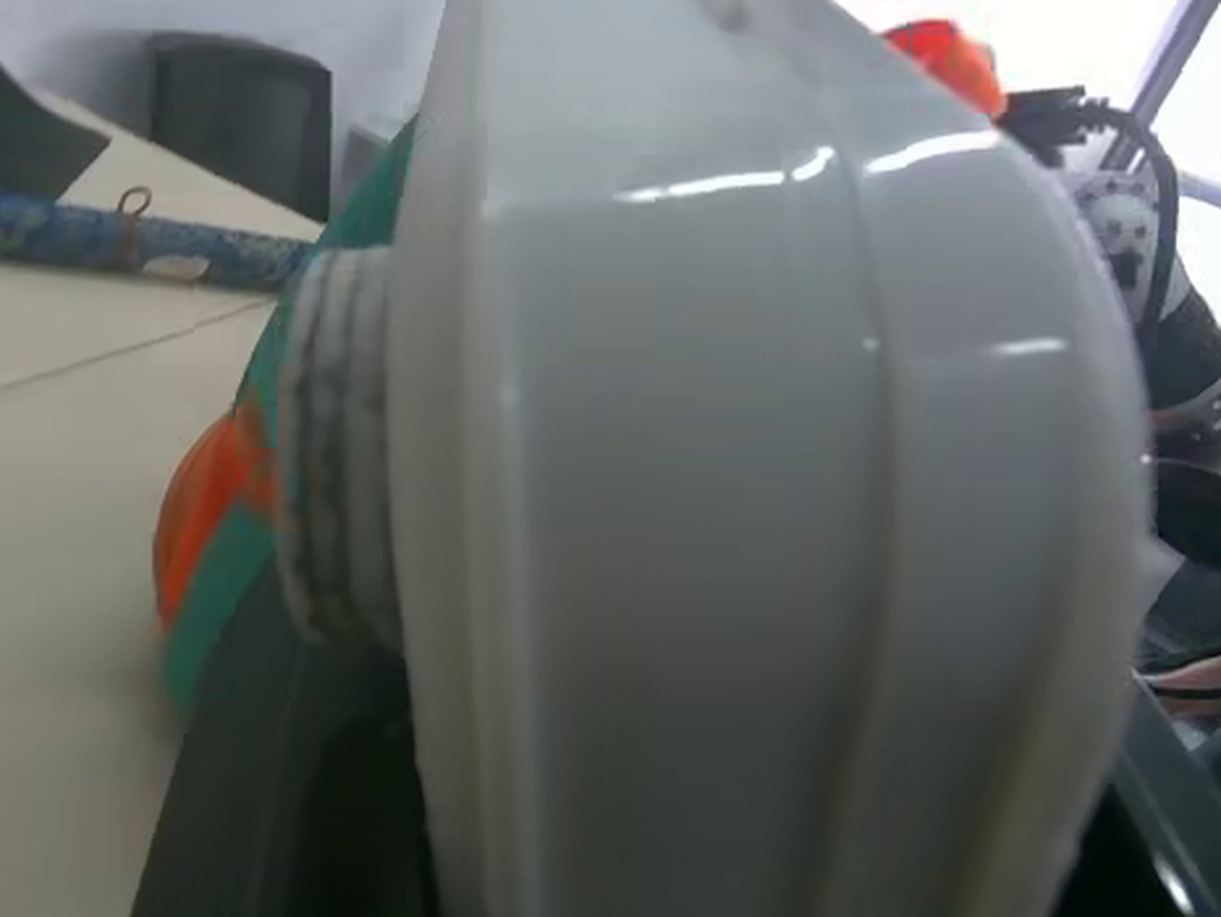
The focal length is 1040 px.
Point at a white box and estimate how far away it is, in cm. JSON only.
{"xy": [750, 483], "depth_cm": 5.2}
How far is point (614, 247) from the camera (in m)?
0.056
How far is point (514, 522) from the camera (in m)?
0.052
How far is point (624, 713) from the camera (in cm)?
5.3
